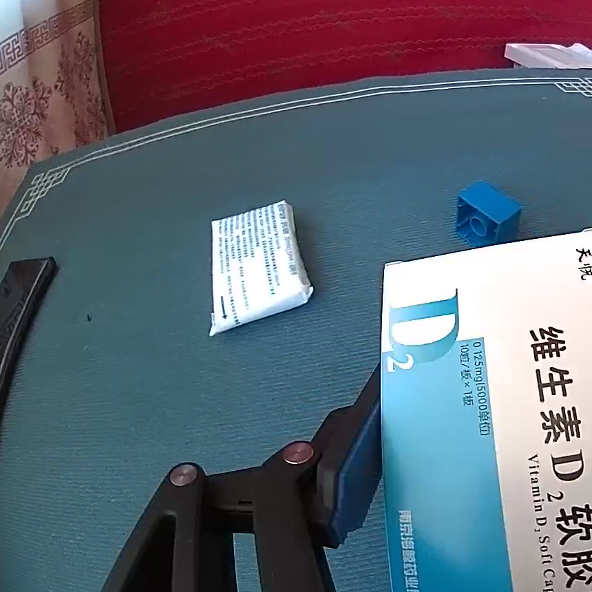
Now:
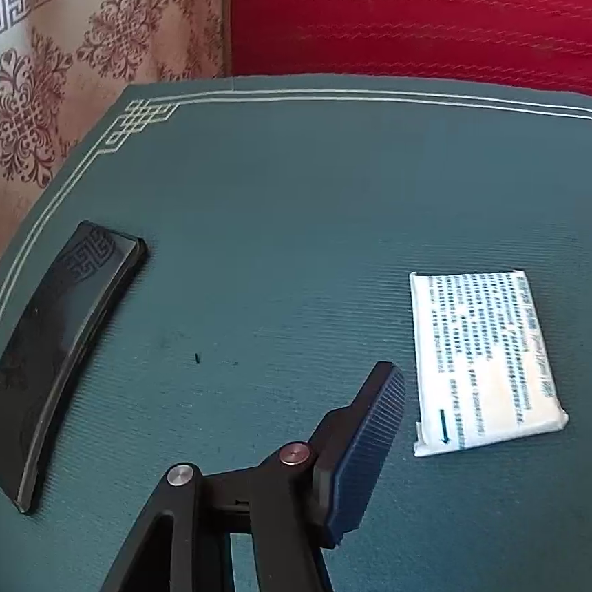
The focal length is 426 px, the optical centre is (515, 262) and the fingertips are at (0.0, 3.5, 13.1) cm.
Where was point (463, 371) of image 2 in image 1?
[235, 269]
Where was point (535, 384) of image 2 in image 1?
[283, 267]
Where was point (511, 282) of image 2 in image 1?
[273, 208]
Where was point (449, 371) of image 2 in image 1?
[227, 271]
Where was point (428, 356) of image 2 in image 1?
[216, 266]
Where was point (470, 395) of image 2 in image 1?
[239, 283]
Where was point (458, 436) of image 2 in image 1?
[232, 312]
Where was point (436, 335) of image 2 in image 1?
[221, 251]
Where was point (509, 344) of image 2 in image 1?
[266, 246]
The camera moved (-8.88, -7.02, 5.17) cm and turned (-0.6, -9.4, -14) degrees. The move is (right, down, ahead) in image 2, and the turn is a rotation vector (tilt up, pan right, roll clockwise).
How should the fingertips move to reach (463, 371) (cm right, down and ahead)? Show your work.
Match in image 1: (235, 269)
Lens distortion: too large to triangulate
Depth by eye ≈ 15.6 cm
Right of the camera = (x − centre x) × depth / focal length = (463 − 515) × 15.6 / 426 = -1.9 cm
Down from the camera = (y − centre y) × depth / focal length = (371 − 262) × 15.6 / 426 = 4.0 cm
Offset = (right, down, depth) − fingertips = (-1.9, 4.0, 15.6) − (0.0, 3.5, 13.1) = (-1.9, 0.5, 2.5) cm
Is that point where the fingertips would close? no
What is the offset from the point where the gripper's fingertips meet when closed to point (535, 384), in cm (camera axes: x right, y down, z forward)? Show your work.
Match in image 1: (283, 267)
Lens distortion: significant, but it mostly cancels in the depth
Without the rotation = (283, 267) rotated by (0.6, 9.4, 14) degrees = (372, 218)
Shift in y = 218 − 384 = -166 px
Pixels from centre = 218 − 262 = -44 px
Depth = (focal length × move down − pixels from centre × move ahead) / shift = (426 × (-7.02) − (-44) × 5.17) / (-166) = (-2990.52 − (-227.48)) / (-166) = -2763.04 / (-166) = 16.6 cm
Right of the camera = (x − centre x) × depth / focal length = (535 − 515) × 16.6 / 426 = 0.8 cm
Down from the camera = (y − centre y) × depth / focal length = (384 − 262) × 16.6 / 426 = 4.8 cm
Offset = (right, down, depth) − fingertips = (0.8, 4.8, 16.6) − (0.0, 3.5, 13.1) = (0.8, 1.3, 3.5) cm
Is that point where the fingertips would close? no
